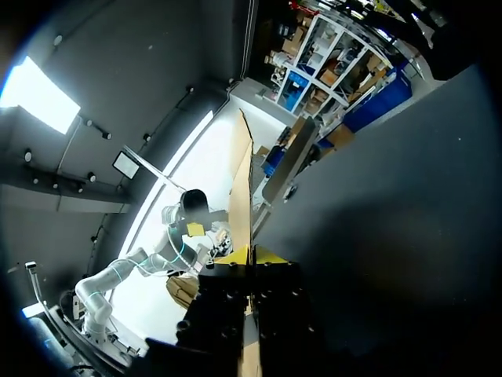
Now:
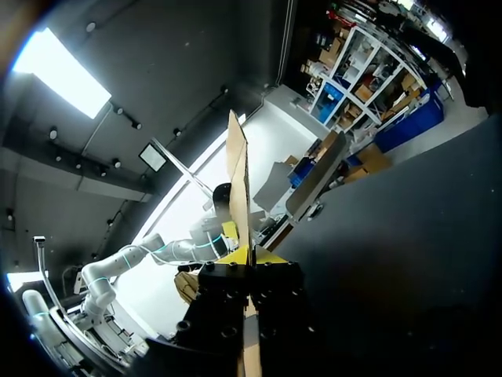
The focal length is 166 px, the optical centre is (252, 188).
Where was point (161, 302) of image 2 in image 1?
[158, 312]
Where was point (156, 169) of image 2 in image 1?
[131, 176]
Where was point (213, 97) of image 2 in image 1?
[179, 98]
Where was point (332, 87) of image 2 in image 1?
[296, 75]
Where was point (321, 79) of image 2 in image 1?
[285, 68]
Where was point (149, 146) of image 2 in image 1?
[121, 154]
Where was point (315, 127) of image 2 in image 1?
[283, 116]
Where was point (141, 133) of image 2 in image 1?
[112, 143]
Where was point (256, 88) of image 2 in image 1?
[221, 84]
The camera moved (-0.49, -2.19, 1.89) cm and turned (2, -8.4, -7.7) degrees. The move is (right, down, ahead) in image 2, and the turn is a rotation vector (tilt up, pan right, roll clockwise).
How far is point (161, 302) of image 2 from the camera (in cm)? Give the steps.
In image 1: (158, 312)
Lens distortion: too large to triangulate
Depth ≈ 283.4 cm
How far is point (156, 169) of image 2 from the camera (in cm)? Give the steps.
In image 1: (131, 176)
Lens distortion: too large to triangulate
Depth ≈ 156.2 cm
